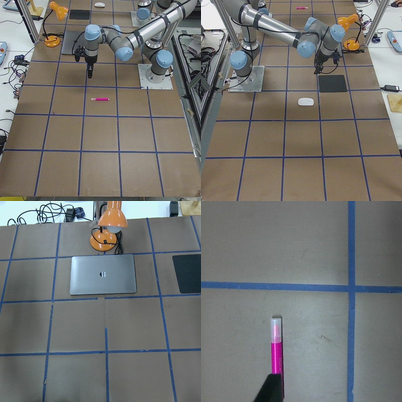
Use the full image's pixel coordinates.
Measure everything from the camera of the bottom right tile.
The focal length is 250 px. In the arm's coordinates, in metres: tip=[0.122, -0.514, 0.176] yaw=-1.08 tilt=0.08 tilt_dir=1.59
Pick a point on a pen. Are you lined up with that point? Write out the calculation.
Pen: pixel (276, 355)
Going straight down, the gripper lands at: (356, 319)
Offset right in the picture ≈ -0.114 m
Offset up in the picture ≈ -0.051 m
Picture right, in the arm's axes = (cos(yaw), sin(yaw)) = (cos(-1.08), sin(-1.08)) = (0.471, -0.882)
Picture up, in the arm's axes = (-sin(yaw), cos(yaw)) = (0.882, 0.471)
Move = offset right * picture right + offset up * picture up = -0.114 * (0.471, -0.882) + (-0.051) * (0.882, 0.471) = (-0.099, 0.077) m
New position = tip + move = (0.122, -0.514) + (-0.099, 0.077) = (0.023, -0.437) m
Distance to move = sqrt((-0.099)^2 + 0.077^2) = 0.125 m
Lined up (within 0.02 m)? 0.125 >= 0.02, so no
